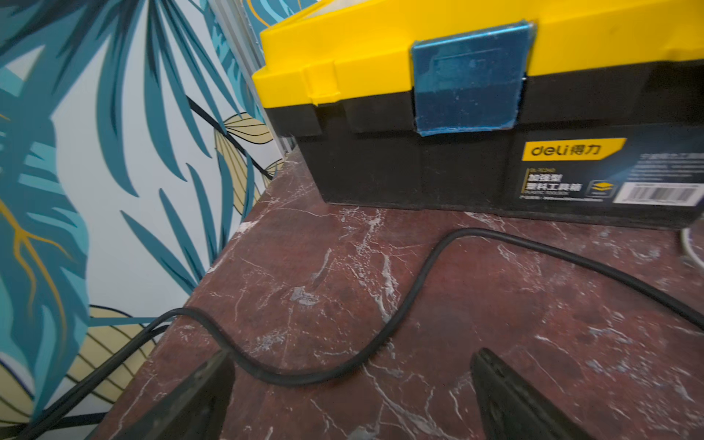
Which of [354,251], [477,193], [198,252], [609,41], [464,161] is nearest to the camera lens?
[609,41]

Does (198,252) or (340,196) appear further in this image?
(198,252)

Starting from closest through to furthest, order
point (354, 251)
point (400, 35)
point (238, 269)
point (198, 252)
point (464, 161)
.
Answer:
point (400, 35)
point (464, 161)
point (354, 251)
point (238, 269)
point (198, 252)

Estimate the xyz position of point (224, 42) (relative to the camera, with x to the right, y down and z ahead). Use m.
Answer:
(-0.202, -0.263, 0.393)

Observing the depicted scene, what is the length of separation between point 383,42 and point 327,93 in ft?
0.18

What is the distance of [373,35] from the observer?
0.552ft

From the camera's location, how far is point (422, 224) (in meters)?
0.26

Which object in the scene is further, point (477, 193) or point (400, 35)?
point (477, 193)

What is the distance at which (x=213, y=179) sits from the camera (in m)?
0.37

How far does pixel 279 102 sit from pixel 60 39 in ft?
0.69

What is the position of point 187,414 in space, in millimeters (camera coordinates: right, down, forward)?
(-48, 54, 72)

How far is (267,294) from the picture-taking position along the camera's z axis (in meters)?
0.25

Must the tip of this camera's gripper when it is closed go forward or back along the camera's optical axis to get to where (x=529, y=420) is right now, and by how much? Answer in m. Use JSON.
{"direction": "back", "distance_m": 0.027}

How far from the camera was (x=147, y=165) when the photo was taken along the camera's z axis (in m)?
0.29

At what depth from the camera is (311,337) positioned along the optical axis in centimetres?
21.0

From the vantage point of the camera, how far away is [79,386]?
0.761 feet

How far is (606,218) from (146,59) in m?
0.49

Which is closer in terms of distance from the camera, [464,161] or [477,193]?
[464,161]

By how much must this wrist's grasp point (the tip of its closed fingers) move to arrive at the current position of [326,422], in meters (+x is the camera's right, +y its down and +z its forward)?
(-0.018, 0.079, 0.073)

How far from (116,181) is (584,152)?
0.42m

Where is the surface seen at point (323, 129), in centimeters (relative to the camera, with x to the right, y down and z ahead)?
(-2.7, -7.7, 22.8)

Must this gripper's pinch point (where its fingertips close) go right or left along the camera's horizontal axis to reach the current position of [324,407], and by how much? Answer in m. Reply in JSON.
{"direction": "left", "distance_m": 0.019}

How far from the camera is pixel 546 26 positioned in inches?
5.03

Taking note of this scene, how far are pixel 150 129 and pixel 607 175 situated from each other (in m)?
0.45

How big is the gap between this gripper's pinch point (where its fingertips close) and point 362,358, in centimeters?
10.2

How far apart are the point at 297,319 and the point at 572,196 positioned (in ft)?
0.82

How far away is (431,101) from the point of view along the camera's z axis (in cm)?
17.1
